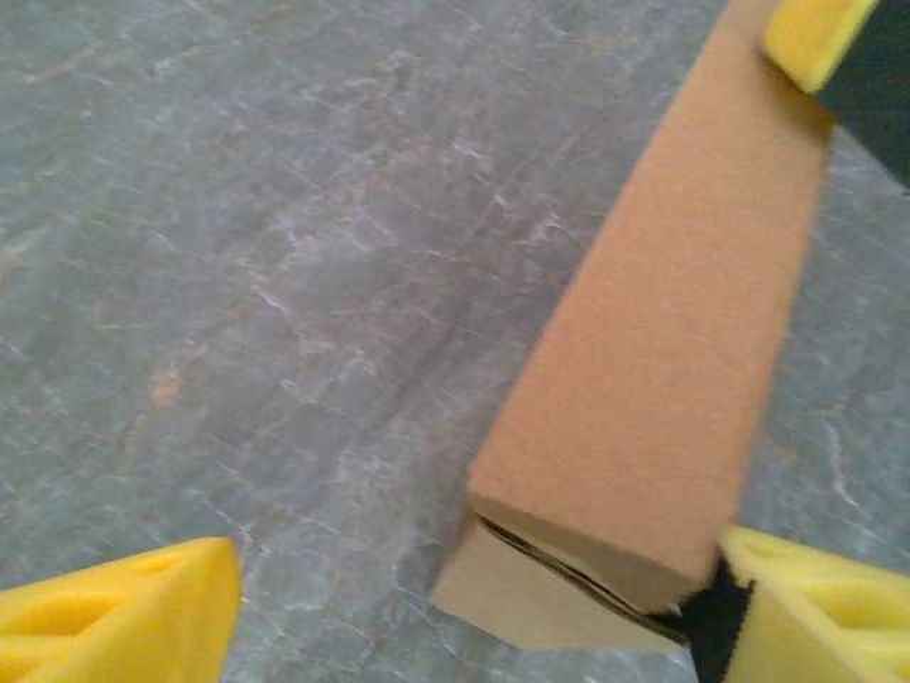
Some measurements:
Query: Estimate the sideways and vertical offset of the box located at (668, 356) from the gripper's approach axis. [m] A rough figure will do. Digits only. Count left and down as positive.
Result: [-0.04, -0.03]
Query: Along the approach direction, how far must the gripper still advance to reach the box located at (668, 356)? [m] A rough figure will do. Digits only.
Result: 0.02
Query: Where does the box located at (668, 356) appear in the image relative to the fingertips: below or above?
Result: above
